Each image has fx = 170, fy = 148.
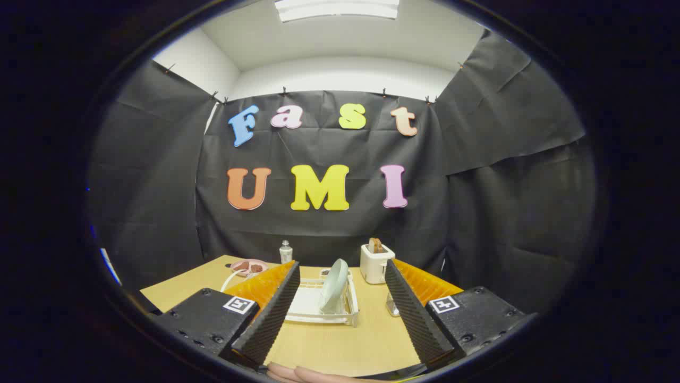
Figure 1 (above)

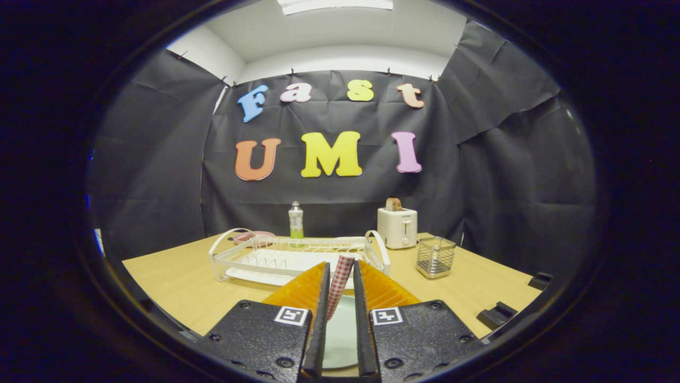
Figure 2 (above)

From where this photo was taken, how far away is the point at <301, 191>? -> 0.935 metres.
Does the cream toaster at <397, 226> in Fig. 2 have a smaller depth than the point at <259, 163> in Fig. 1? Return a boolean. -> True
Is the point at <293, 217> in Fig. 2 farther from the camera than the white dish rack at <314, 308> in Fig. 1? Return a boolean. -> True
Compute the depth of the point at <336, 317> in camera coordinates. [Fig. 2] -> 0.218 metres.
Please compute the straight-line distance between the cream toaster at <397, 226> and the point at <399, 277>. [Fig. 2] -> 0.261 metres.
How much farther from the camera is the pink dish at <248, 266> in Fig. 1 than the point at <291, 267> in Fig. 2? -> 0.282 metres.
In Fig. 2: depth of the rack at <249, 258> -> 0.439 metres.
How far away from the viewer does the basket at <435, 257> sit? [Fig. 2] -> 0.352 metres.
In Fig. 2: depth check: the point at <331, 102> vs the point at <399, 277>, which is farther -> The point at <331, 102>.
